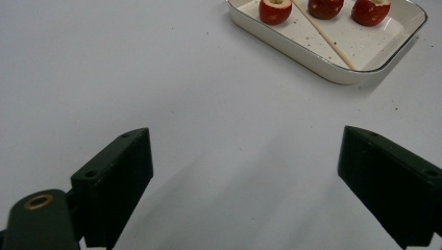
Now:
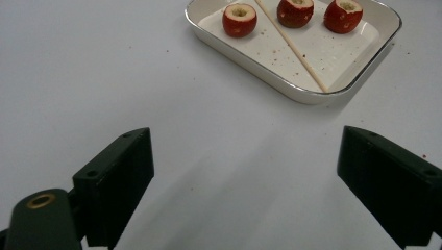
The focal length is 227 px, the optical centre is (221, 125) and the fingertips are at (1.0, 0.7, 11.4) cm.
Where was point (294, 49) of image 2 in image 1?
[325, 37]
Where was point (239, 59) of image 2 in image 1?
[276, 41]
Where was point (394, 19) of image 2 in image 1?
[419, 14]
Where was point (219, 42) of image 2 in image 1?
[258, 24]
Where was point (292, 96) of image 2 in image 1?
[327, 76]
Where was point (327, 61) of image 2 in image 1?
[357, 49]
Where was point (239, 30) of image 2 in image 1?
[275, 17]
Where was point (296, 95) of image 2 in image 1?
[332, 74]
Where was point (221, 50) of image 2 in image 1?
[258, 33]
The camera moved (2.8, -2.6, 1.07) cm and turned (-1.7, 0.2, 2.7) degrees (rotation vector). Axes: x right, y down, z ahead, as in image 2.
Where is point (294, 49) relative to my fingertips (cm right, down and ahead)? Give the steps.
Match in image 1: (325, 37)
Lens distortion: small
Corrected for the turn = (325, 37) rotated by (1.7, -0.2, -2.7) degrees = (321, 24)
Shift in x = 321 - 294 = 27 px
Pixels from centre = 321 - 221 = 100 px
Depth = (focal length * move right - pixels from centre * move ahead) / shift = (227 * 2.8 - 100 * 1.07) / 27 = (635.6 - 107) / 27 = 528.6 / 27 = 19.6 cm
Right of the camera = (x - centre x) * depth / focal length = (294 - 221) * 19.6 / 227 = 6.3 cm
Down from the camera = (y - centre y) * depth / focal length = (49 - 125) * 19.6 / 227 = -6.6 cm
Offset = (right, down, depth) - fingertips = (6.3, -6.6, 19.6) - (1.0, 0.7, 11.4) = (5.3, -7.3, 8.2) cm
Between the fingers? no
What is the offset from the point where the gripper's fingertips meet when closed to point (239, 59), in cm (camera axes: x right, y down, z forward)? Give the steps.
Match in image 1: (276, 41)
Lens distortion: small
Corrected for the turn = (276, 41) rotated by (1.7, -0.2, -2.7) degrees = (272, 31)
Shift in x = 272 - 239 = 33 px
Pixels from centre = 272 - 221 = 51 px
Depth = (focal length * move right - pixels from centre * move ahead) / shift = (227 * 2.8 - 51 * 1.07) / 33 = (635.6 - 54.57) / 33 = 581.03 / 33 = 17.6 cm
Right of the camera = (x - centre x) * depth / focal length = (239 - 221) * 17.6 / 227 = 1.4 cm
Down from the camera = (y - centre y) * depth / focal length = (59 - 125) * 17.6 / 227 = -5.1 cm
Offset = (right, down, depth) - fingertips = (1.4, -5.1, 17.6) - (1.0, 0.7, 11.4) = (0.4, -5.8, 6.2) cm
Between the fingers? no
